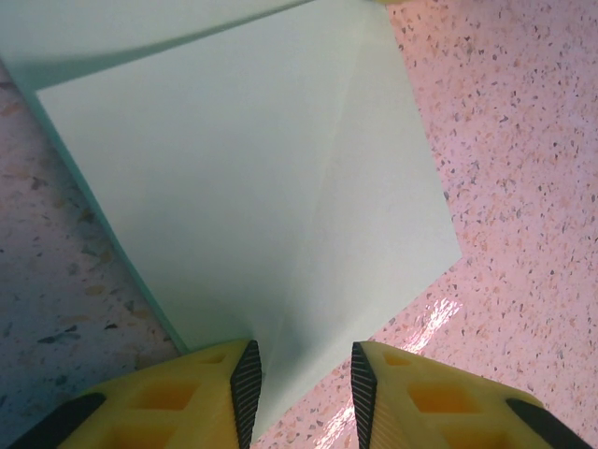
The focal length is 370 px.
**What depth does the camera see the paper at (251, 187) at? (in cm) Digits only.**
9.1

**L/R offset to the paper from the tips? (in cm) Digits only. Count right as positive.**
-1.3

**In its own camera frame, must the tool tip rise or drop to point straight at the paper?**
up

